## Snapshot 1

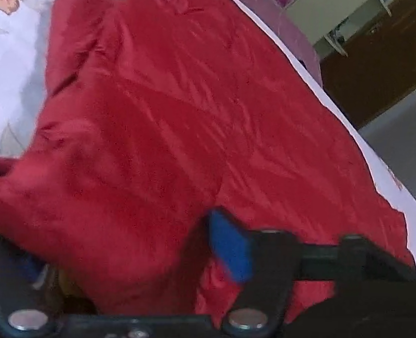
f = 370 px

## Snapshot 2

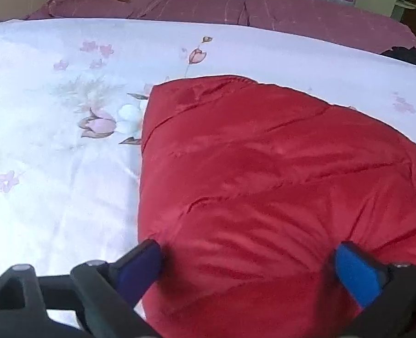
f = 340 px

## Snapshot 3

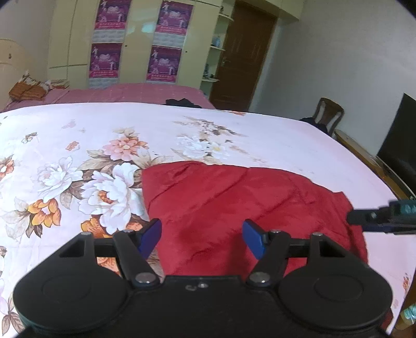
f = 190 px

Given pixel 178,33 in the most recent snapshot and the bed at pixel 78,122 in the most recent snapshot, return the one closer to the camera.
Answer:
the bed at pixel 78,122 in the most recent snapshot
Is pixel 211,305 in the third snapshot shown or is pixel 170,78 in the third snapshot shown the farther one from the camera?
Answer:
pixel 170,78 in the third snapshot shown
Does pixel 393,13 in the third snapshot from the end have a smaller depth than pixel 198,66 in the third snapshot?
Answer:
no
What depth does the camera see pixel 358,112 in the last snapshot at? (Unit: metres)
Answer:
1.52m
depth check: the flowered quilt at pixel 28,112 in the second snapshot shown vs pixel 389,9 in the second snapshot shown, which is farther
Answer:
pixel 389,9 in the second snapshot shown
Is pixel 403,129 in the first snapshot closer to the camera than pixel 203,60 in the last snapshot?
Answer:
no
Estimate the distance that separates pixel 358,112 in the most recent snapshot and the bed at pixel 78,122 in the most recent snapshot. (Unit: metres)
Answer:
2.33m
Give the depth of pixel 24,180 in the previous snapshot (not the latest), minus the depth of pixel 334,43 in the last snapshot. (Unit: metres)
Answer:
-1.33m
